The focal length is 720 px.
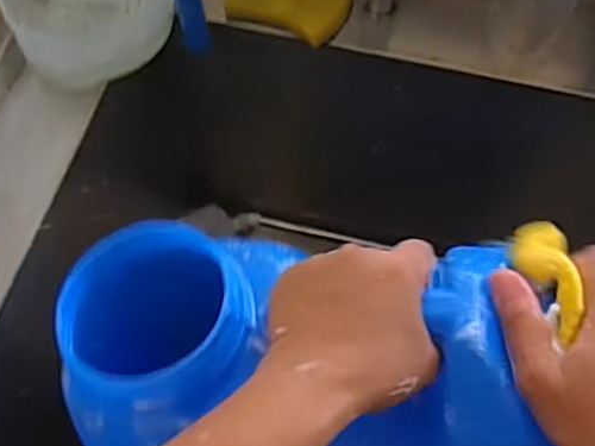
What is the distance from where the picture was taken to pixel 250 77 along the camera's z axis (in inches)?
35.05

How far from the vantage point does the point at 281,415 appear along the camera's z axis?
34.5 cm

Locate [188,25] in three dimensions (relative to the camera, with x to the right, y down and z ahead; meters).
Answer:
(-0.086, -0.155, 0.551)

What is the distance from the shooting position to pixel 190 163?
893 millimetres

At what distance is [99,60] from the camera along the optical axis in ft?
1.82

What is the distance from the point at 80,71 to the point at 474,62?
316mm

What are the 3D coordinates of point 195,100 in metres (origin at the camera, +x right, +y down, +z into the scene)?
(-0.127, -0.152, 0.875)

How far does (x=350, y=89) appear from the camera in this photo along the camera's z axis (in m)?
0.91

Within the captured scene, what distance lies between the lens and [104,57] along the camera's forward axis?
21.84 inches

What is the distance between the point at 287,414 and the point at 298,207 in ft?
2.00

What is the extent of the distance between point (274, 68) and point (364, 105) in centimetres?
12.5

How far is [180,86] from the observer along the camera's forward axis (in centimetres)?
86.2

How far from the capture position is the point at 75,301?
454 mm

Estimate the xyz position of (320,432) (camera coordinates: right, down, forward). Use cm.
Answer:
(1.0, 9.9, 34.8)

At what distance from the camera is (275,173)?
93.3cm

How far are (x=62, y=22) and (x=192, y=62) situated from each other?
0.30 m

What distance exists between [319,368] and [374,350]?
0.099 feet
